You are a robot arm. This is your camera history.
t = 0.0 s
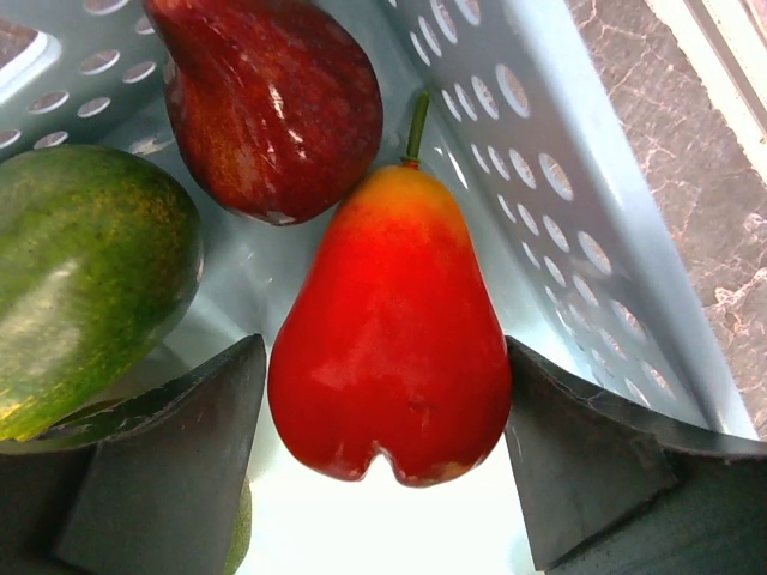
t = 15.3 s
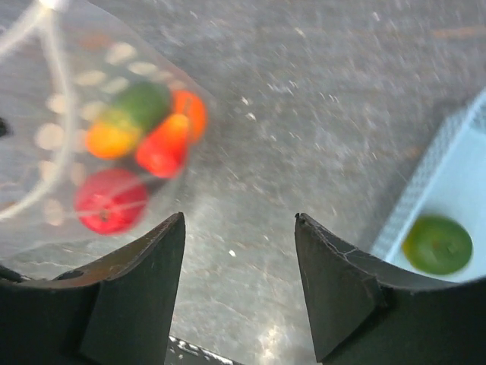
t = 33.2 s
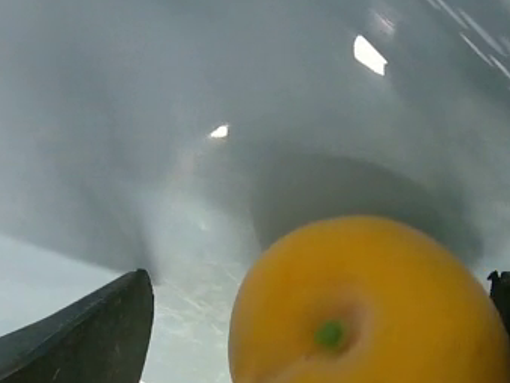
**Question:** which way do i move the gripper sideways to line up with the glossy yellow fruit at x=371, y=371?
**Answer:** Right.

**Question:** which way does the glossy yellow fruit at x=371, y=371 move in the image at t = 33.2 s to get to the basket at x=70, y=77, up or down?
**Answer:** Up.

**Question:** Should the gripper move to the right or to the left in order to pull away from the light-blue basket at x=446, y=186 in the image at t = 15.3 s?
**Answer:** Left.

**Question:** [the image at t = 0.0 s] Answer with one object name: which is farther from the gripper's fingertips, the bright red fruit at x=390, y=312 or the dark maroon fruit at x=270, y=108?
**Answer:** The dark maroon fruit.

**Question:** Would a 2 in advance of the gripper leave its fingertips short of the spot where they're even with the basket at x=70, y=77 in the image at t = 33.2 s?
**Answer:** No.

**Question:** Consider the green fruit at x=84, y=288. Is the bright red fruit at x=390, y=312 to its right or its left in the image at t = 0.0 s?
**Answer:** Right.

